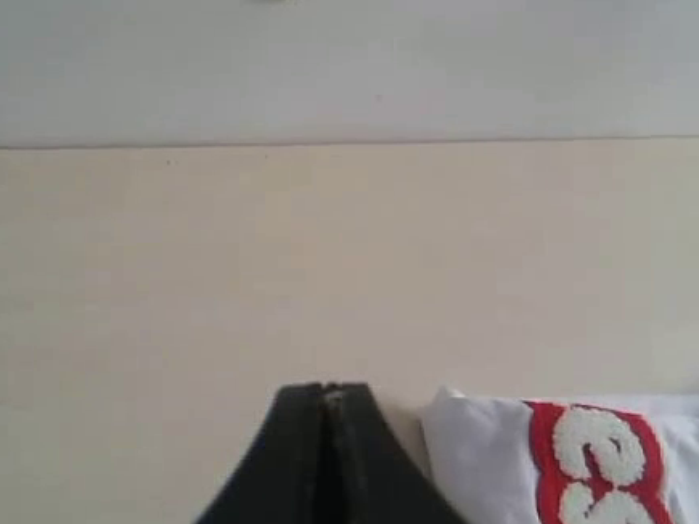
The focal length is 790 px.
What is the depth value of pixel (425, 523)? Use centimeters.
8.0 centimetres.

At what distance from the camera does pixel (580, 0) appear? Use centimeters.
45.8 centimetres.

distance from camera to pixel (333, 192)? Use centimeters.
50.2 centimetres.

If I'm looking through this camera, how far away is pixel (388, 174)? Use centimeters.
52.4 centimetres.

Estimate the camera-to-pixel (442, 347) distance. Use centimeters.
46.5 centimetres.

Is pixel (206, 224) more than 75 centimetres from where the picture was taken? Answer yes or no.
No.

